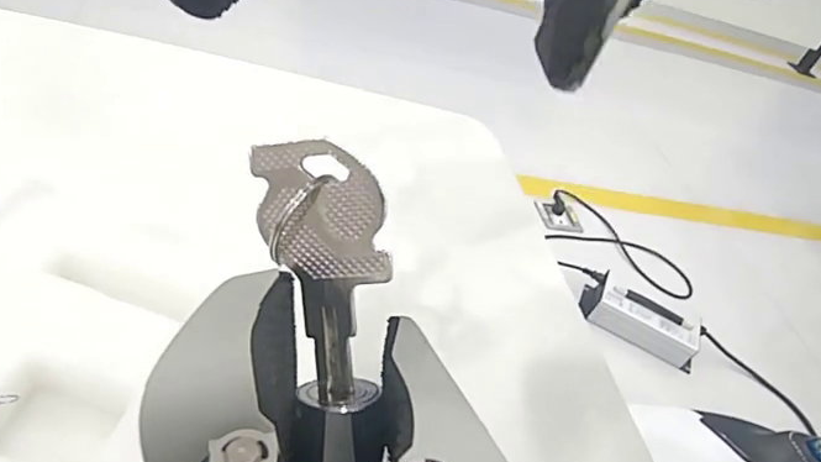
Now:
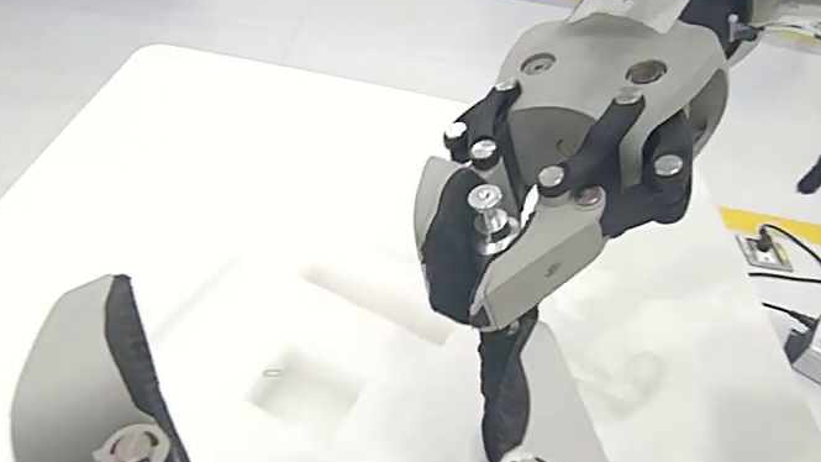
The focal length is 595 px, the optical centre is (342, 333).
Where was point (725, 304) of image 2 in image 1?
[531, 270]
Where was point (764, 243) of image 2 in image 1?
[558, 208]
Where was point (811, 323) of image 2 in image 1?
[601, 278]
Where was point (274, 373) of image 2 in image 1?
[9, 399]
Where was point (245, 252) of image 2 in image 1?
out of view
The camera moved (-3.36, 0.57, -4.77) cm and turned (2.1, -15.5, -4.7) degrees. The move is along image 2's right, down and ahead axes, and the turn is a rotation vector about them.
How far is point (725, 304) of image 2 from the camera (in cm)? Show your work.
Match in image 1: (531, 270)
Lens distortion: too large to triangulate
Depth ≈ 46.4 cm
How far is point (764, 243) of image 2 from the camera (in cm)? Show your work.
Match in image 1: (558, 208)
Lens distortion: too large to triangulate
Depth ≈ 157.4 cm
